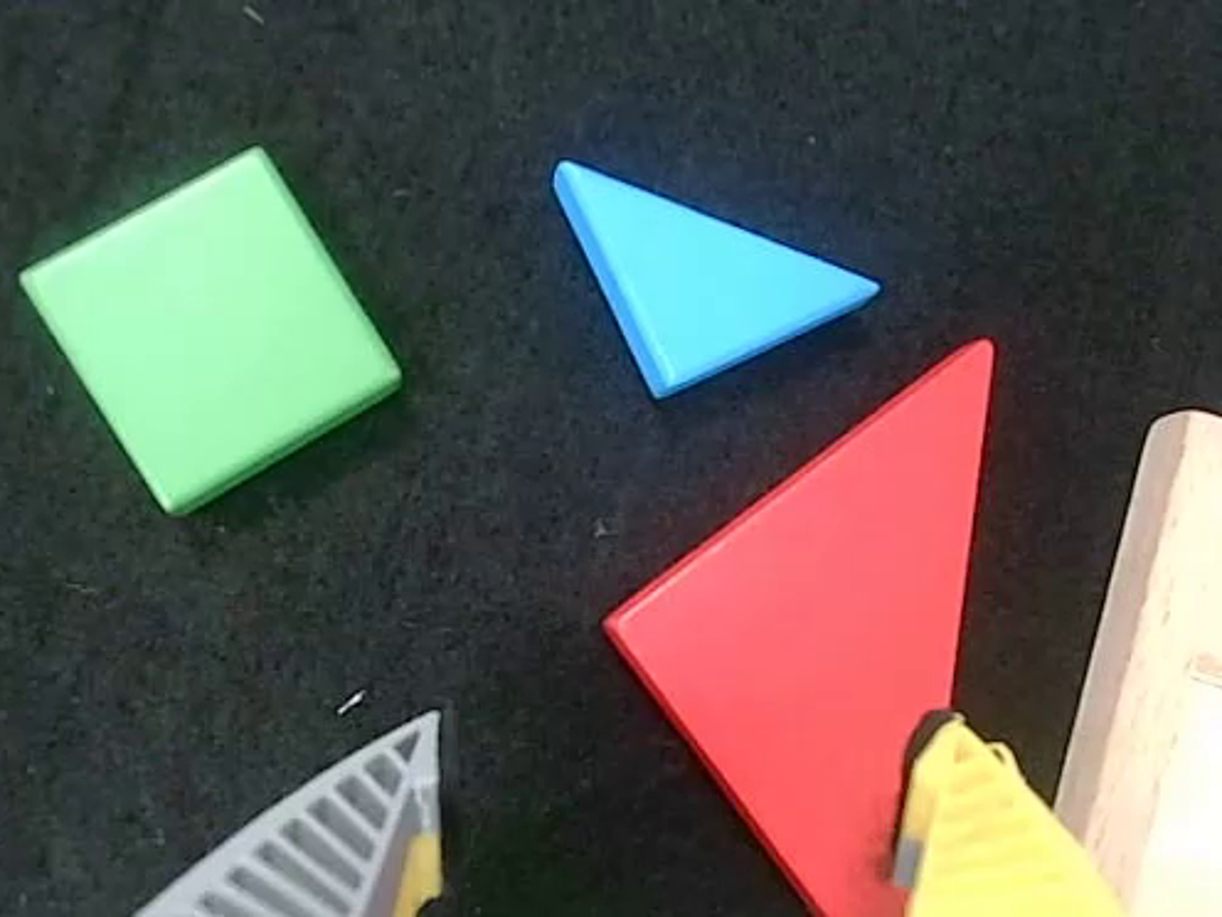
Which way should the wrist camera pan, right or left, to push the green square out of the image soonest?
Answer: right
If sunlight bounced off a mirror at the green square and landed on the small blue triangle located at 705,294, which way in the frame would the reflected light travel, right or left?
Answer: right
